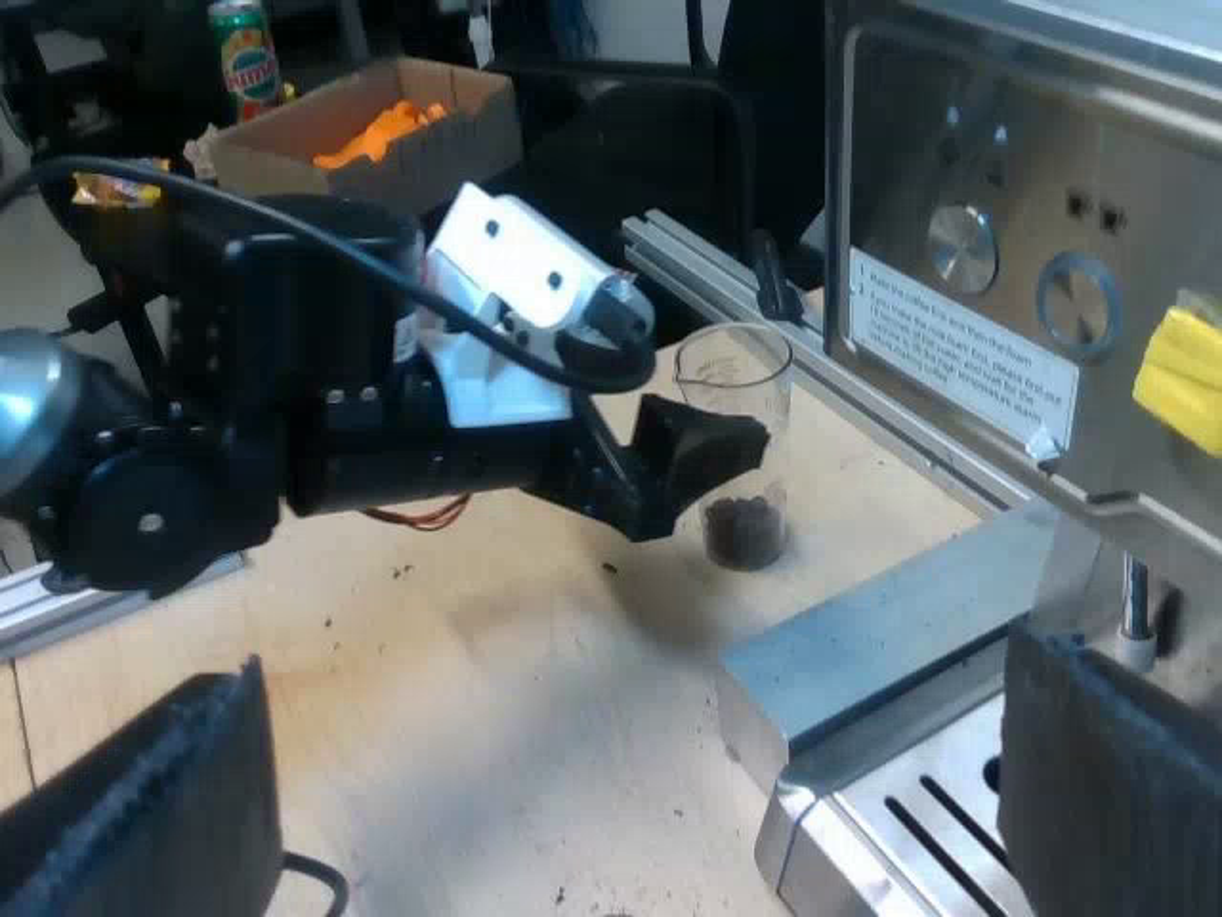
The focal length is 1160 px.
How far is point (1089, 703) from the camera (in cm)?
9.2
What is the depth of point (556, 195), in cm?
110.6
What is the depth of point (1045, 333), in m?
0.226
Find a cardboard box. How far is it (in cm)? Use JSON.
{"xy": [443, 169], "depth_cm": 103.4}
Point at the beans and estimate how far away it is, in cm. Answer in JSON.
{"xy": [747, 526], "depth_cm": 54.9}
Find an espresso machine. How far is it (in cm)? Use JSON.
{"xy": [993, 289], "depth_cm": 23.4}
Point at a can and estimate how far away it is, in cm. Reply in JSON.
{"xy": [241, 52], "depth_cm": 110.7}
